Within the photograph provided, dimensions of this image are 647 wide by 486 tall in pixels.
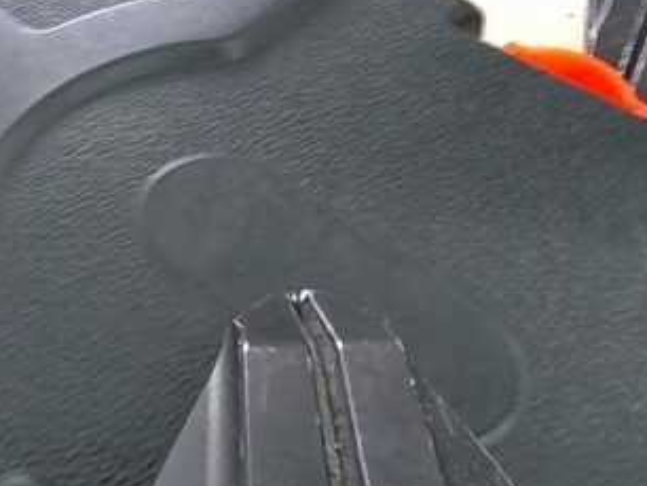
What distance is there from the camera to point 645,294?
12.0cm

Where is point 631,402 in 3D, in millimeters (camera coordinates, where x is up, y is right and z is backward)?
(-20, 38, -109)

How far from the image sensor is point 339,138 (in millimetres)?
140

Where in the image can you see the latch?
[571, 77]

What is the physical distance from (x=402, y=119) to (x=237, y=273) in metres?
0.042

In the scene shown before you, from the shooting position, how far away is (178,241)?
12.5cm

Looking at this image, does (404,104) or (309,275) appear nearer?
(309,275)

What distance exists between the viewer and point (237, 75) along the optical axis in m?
0.148

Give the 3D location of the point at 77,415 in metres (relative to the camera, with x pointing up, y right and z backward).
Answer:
(-0.023, -0.032, -0.107)

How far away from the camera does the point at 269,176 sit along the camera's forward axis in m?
0.134

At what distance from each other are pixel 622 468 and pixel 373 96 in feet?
0.240

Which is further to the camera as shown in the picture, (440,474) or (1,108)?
(1,108)

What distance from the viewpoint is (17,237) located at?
4.87 inches

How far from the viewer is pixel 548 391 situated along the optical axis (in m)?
0.109

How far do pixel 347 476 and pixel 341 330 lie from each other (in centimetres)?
2.0

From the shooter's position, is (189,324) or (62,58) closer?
(189,324)

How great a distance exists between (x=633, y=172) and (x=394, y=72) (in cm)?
4.3

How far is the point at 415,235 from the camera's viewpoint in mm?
128
